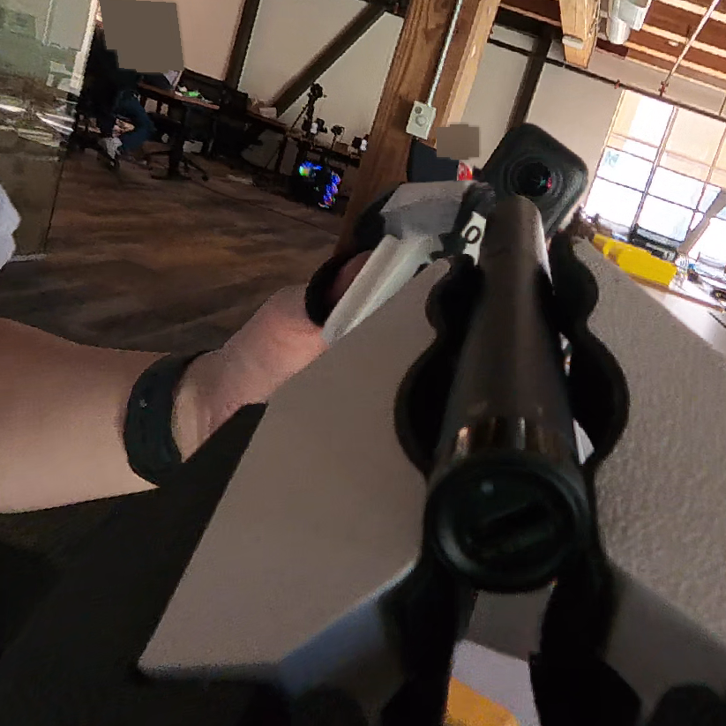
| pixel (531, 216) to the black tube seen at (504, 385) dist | 0.091 metres |
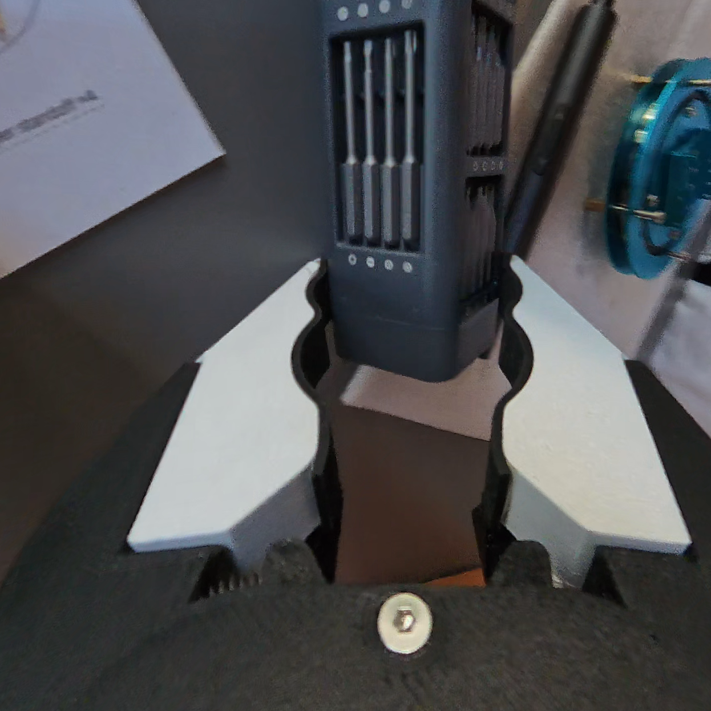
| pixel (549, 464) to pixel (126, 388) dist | 0.113 metres |
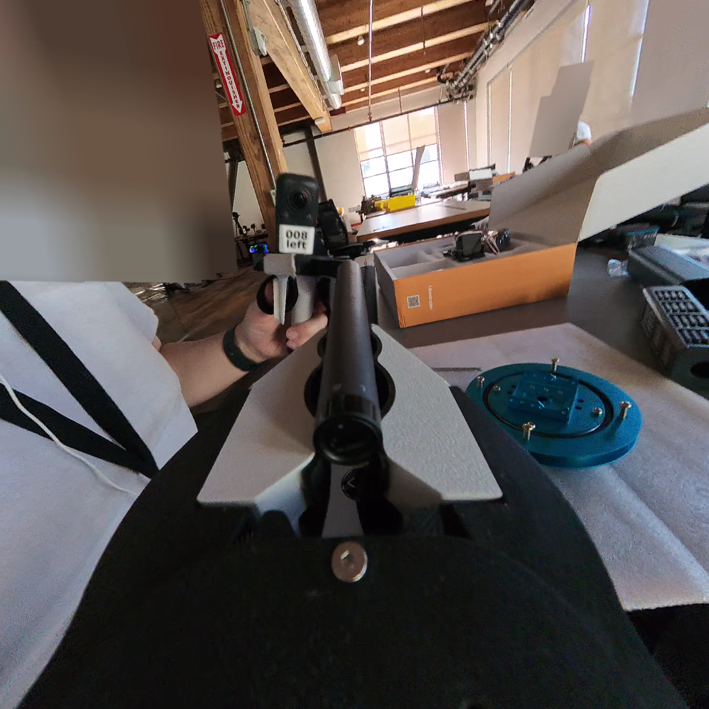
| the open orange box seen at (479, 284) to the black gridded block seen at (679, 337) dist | 0.246 metres |
